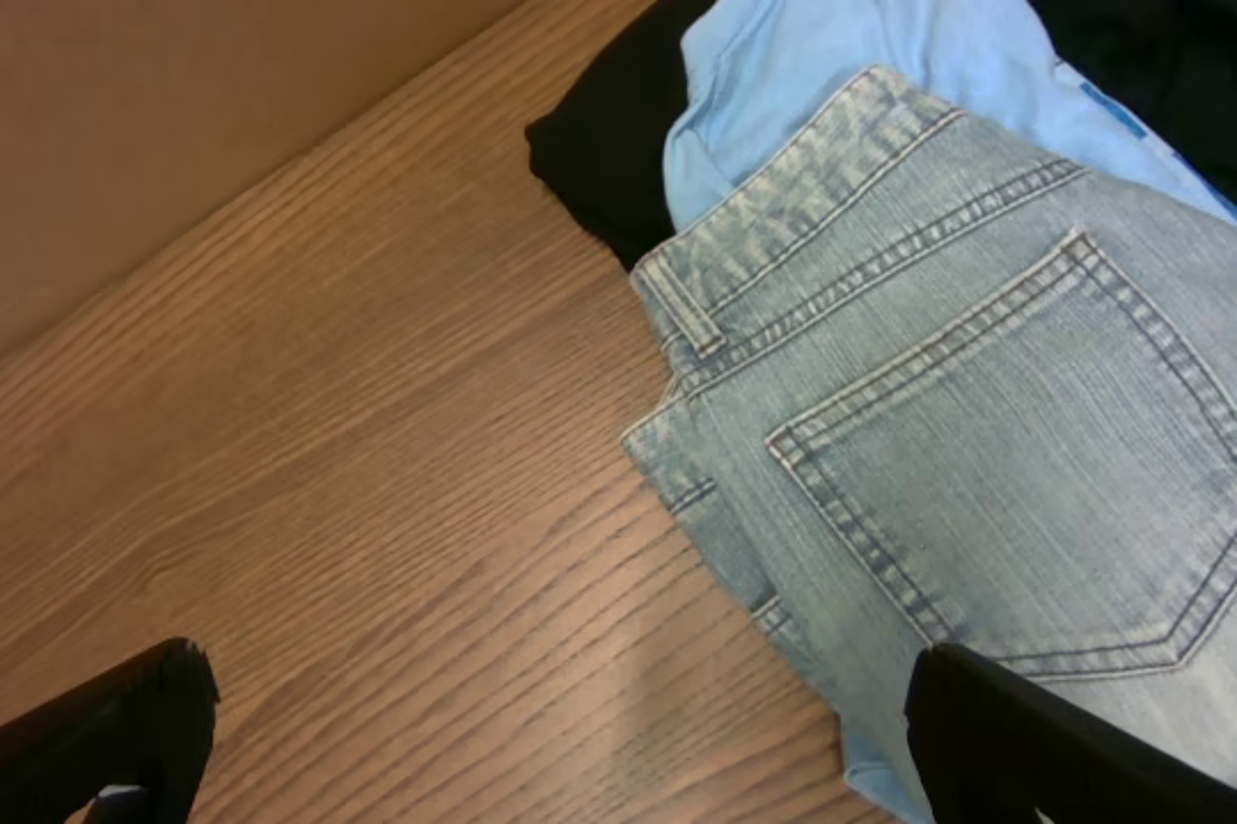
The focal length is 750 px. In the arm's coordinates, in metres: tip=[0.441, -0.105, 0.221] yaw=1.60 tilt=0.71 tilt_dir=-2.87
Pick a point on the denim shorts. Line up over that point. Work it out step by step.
Denim shorts: at (965, 445)
Going straight down, the gripper lands at: (671, 629)
Gap right in the image ≈ 0.106 m
Gap up in the image ≈ 0.064 m
Image right, in the arm's axes = (cos(yaw), sin(yaw)) = (cos(1.60), sin(1.60)) = (-0.029, 1.000)
Image up, in the arm's axes = (-sin(yaw), cos(yaw)) = (-1.000, -0.029)
Move = gap right × image right + gap up × image up = 0.106 × (-0.029, 1.000) + 0.064 × (-1.000, -0.029) = (-0.067, 0.104) m
Goal = tip + move = (0.441, -0.105) + (-0.067, 0.104) = (0.374, -0.001) m
Distance to move = √((-0.067)² + 0.104²) = 0.124 m
Lined up before the move (within 0.02 m)? 0.124 ≥ 0.02, so no
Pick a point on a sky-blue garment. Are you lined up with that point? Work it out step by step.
Sky-blue garment: at (773, 49)
Going straight down, the gripper lands at: (671, 629)
Gap right in the image ≈ 0.054 m
Gap up in the image ≈ 0.239 m
Image right, in the arm's axes = (cos(yaw), sin(yaw)) = (cos(1.60), sin(1.60)) = (-0.029, 1.000)
Image up, in the arm's axes = (-sin(yaw), cos(yaw)) = (-1.000, -0.029)
Move = gap right × image right + gap up × image up = 0.054 × (-0.029, 1.000) + 0.239 × (-1.000, -0.029) = (-0.241, 0.047) m
Goal = tip + move = (0.441, -0.105) + (-0.241, 0.047) = (0.200, -0.058) m
Distance to move = √((-0.241)² + 0.047²) = 0.246 m
Lined up (within 0.02 m)? 0.246 ≥ 0.02, so no
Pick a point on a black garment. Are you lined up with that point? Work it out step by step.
Black garment: at (599, 138)
Going straight down, the gripper lands at: (671, 629)
Gap right in the image ≈ -0.025 m
Gap up in the image ≈ 0.217 m
Image right, in the arm's axes = (cos(yaw), sin(yaw)) = (cos(1.60), sin(1.60)) = (-0.029, 1.000)
Image up, in the arm's axes = (-sin(yaw), cos(yaw)) = (-1.000, -0.029)
Move = gap right × image right + gap up × image up = -0.025 × (-0.029, 1.000) + 0.217 × (-1.000, -0.029) = (-0.216, -0.031) m
Goal = tip + move = (0.441, -0.105) + (-0.216, -0.031) = (0.225, -0.136) m
Distance to move = √((-0.216)² + (-0.031)²) = 0.218 m
Lined up (within 0.02 m)? 0.218 ≥ 0.02, so no
